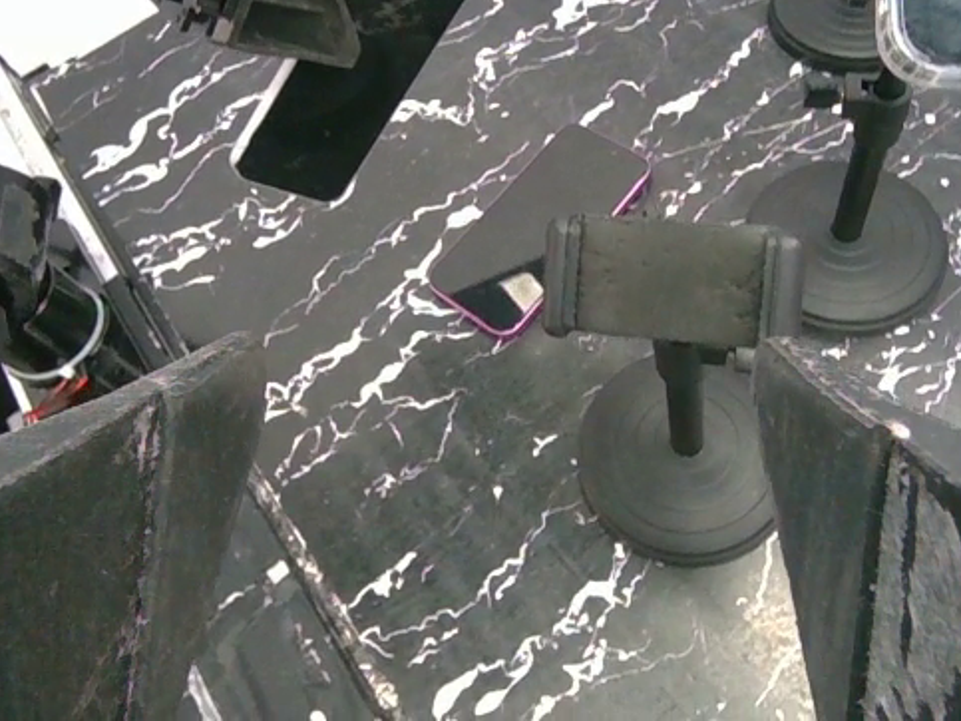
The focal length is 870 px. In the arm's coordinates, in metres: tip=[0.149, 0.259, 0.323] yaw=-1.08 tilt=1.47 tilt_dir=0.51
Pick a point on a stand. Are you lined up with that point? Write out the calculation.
Stand: pixel (675, 482)
Spot straight below the gripper: (645, 654)
Offset right in the picture ~ 0.021 m
Offset up in the picture ~ 0.074 m
Picture right, in the arm's axes = (cos(yaw), sin(yaw)) = (cos(-1.08), sin(-1.08)) = (0.471, -0.882)
Picture up, in the arm's axes = (-sin(yaw), cos(yaw)) = (0.882, 0.471)
Move = offset right * picture right + offset up * picture up = 0.021 * (0.471, -0.882) + 0.074 * (0.882, 0.471) = (0.075, 0.016) m
New position = tip + move = (0.149, 0.259) + (0.075, 0.016) = (0.224, 0.275) m
Length of the move = sqrt(0.075**2 + 0.016**2) = 0.077 m
Lined up (within 0.02 m)? 0.077 >= 0.02, so no
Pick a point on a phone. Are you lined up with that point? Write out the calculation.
Phone: pixel (329, 104)
Spot straight below the gripper: (645, 654)
Offset right in the picture ~ -0.131 m
Offset up in the picture ~ 0.235 m
Picture right, in the arm's axes = (cos(yaw), sin(yaw)) = (cos(-1.08), sin(-1.08)) = (0.471, -0.882)
Picture up, in the arm's axes = (-sin(yaw), cos(yaw)) = (0.882, 0.471)
Move = offset right * picture right + offset up * picture up = -0.131 * (0.471, -0.882) + 0.235 * (0.882, 0.471) = (0.146, 0.226) m
New position = tip + move = (0.149, 0.259) + (0.146, 0.226) = (0.295, 0.485) m
Length of the move = sqrt(0.146**2 + 0.226**2) = 0.269 m
Lined up (within 0.02 m)? 0.269 >= 0.02, so no
